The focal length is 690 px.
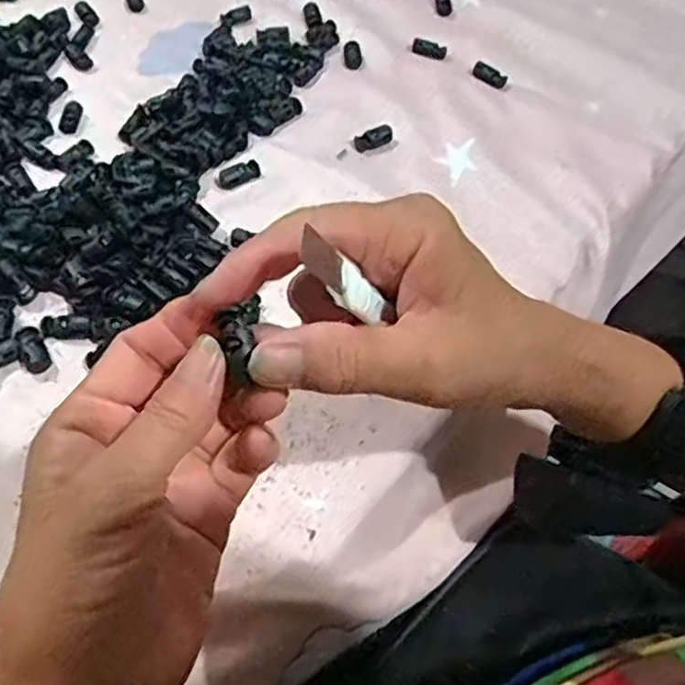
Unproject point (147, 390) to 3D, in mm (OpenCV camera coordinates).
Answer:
(-72, 17, 249)

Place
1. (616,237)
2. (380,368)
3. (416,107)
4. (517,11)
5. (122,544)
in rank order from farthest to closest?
(517,11)
(416,107)
(616,237)
(380,368)
(122,544)

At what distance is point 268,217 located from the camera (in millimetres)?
437

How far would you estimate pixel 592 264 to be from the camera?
432 millimetres

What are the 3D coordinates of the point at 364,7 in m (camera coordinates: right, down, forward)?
(0.018, -0.283, 0.571)

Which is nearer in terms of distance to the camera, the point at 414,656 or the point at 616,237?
the point at 414,656

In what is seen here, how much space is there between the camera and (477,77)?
52.7cm

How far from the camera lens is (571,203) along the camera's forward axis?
44.5cm

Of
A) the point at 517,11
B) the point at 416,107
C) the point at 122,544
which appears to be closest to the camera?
the point at 122,544

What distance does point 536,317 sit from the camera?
0.26 meters

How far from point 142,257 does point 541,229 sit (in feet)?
0.81

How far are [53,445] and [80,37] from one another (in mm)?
431

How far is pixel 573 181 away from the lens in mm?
454

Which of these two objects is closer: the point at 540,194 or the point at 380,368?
the point at 380,368

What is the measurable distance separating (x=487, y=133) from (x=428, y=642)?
333mm

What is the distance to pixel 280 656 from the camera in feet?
0.99

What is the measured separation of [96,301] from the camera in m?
0.38

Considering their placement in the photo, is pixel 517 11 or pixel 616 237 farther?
pixel 517 11

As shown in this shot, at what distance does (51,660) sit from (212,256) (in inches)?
10.23

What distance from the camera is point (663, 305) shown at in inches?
27.10

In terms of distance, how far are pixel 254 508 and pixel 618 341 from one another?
179mm

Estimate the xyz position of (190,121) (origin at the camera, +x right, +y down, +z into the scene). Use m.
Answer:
(-0.105, -0.153, 0.465)

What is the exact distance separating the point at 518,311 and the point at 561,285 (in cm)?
18.1
